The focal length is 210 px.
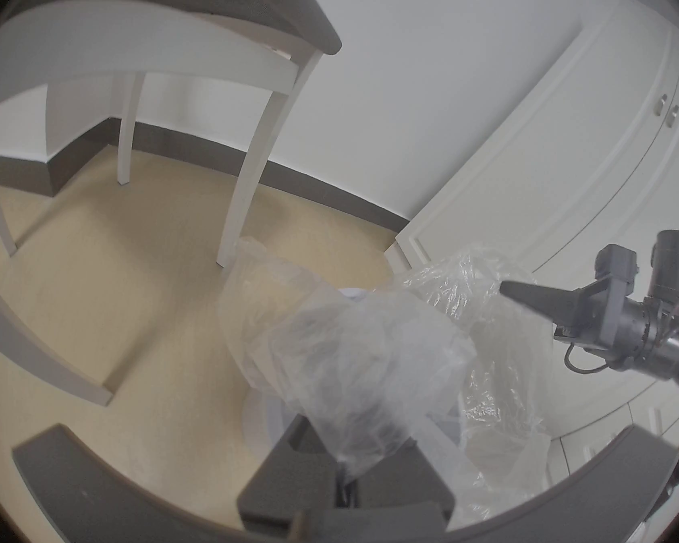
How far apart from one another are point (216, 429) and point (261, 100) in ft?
2.49

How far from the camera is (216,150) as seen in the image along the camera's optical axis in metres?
0.54

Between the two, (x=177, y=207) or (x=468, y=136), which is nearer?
(x=177, y=207)

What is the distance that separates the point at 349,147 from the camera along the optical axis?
660 millimetres

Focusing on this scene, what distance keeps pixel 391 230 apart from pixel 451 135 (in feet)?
1.76

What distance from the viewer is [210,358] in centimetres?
29.7

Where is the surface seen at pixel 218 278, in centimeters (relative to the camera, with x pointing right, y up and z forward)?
(-24.9, -1.5, 39.2)

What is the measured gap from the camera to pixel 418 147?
0.71 metres

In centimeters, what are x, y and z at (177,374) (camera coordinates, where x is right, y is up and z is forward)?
(-24.7, -15.9, 25.0)

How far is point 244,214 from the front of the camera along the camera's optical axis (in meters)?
0.34

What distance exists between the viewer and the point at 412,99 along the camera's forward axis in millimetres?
546

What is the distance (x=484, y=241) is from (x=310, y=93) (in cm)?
65.7

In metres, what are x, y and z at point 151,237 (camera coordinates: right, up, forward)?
(-0.396, 0.069, 0.344)

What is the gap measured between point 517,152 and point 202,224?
2.859 feet

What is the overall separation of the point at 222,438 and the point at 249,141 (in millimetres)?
737

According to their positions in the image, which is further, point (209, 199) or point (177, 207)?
point (209, 199)

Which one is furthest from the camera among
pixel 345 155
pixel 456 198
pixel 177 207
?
pixel 345 155

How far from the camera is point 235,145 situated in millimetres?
549

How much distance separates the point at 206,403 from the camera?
0.25m

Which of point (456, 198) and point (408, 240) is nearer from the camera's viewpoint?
point (456, 198)

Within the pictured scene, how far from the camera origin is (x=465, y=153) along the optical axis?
2.481 ft

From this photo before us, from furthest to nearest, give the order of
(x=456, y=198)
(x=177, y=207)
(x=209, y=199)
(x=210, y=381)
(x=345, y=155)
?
(x=345, y=155)
(x=456, y=198)
(x=209, y=199)
(x=177, y=207)
(x=210, y=381)

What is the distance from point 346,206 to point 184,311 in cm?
72.0
